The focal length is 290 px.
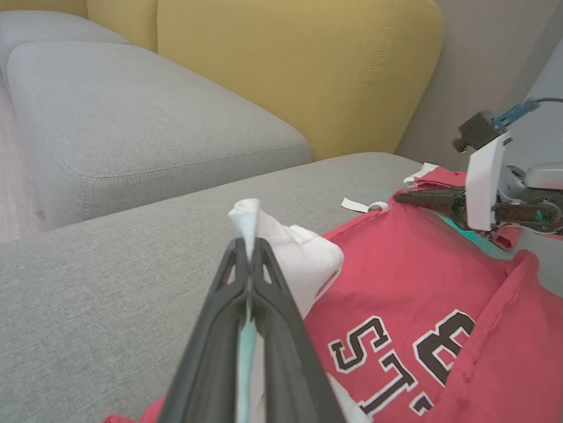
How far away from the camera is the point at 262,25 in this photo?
32.41 inches

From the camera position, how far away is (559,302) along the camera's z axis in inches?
12.65

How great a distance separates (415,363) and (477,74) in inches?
32.28

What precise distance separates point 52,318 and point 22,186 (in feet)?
3.070

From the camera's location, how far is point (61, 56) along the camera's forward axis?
31.69 inches

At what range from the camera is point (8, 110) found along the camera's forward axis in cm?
120.2

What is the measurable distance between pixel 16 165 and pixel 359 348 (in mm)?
1228

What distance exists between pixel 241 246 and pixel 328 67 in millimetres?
716

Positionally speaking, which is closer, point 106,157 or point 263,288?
point 263,288

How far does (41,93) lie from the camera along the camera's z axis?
0.600 m

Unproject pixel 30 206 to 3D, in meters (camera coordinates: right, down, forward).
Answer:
(-0.743, -0.017, 0.755)

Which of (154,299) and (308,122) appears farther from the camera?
(308,122)

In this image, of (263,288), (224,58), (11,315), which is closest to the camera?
(263,288)

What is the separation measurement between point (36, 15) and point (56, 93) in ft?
5.021

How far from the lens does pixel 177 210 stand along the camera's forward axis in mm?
329

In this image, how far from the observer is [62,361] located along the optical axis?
0.157 meters

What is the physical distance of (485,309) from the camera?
0.269m

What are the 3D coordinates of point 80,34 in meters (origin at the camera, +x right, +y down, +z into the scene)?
(-0.933, -0.829, 1.232)

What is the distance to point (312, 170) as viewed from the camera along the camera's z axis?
0.504 metres

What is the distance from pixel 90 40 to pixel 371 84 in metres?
1.225

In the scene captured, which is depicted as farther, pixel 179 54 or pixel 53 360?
pixel 179 54

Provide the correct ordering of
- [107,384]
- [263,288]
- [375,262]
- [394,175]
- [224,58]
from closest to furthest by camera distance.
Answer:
[263,288]
[107,384]
[375,262]
[394,175]
[224,58]

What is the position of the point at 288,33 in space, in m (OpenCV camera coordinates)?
(0.016, -0.465, 0.766)
